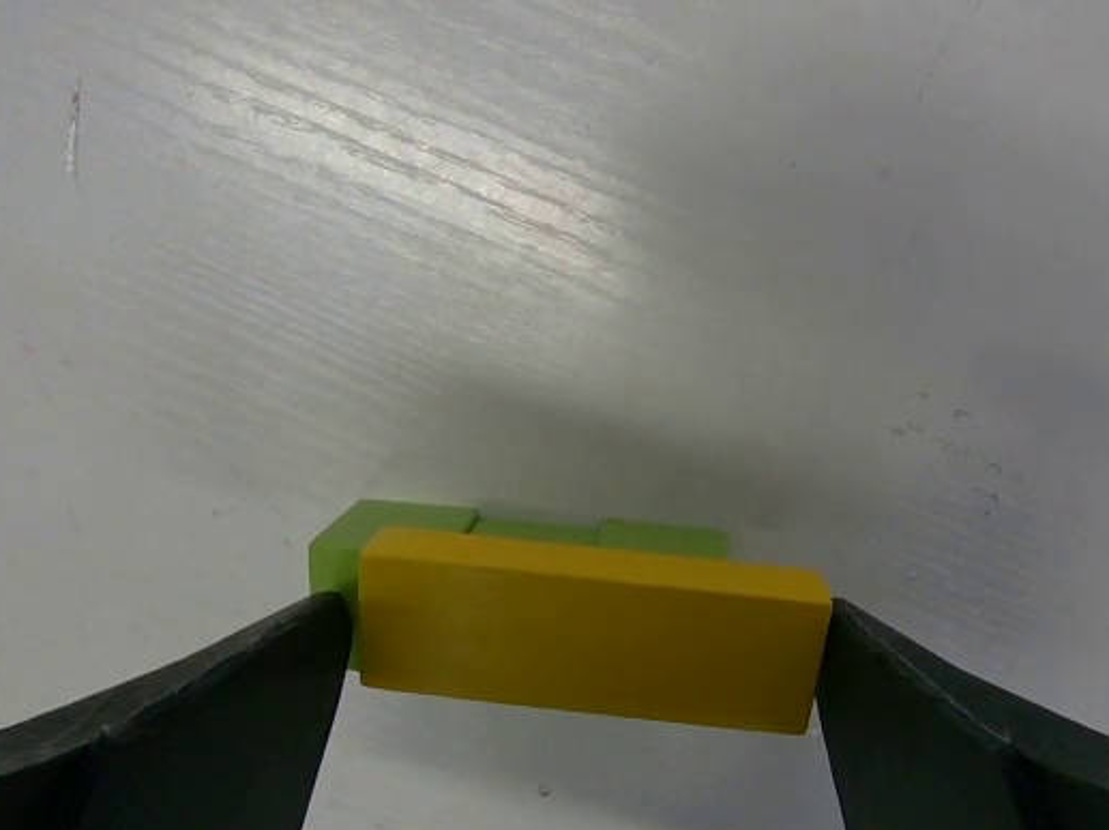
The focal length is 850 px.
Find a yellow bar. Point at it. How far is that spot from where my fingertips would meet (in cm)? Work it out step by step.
Where the fingertips would meet: pixel (575, 616), depth ≈ 14.9 cm
Yellow bar: pixel (636, 633), depth ≈ 13.9 cm
Ahead = object depth - fingertip depth = 13.9 - 14.9 = -1.0 cm
Right of the fingertips ≈ 1.0 cm
Down from the fingertips ≈ 0.2 cm
Distance = √(ahead² + right² + down²) = √((-1.0)² + 1.0² + 0.2²) = 1.4 cm
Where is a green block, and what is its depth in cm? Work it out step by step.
Location: (648, 530)
Opposite edges: (599, 532), (727, 545)
Size in pixels = √((727 - 599)² + (545 - 532)²) = 129 px
Physical size ≈ 2.5 cm
Depth = focal length · physical size / size in pixels = 850 · 2.5 / 129 = 16.5 cm
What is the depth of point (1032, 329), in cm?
15.1
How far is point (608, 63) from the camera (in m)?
0.143
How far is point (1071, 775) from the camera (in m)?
0.072
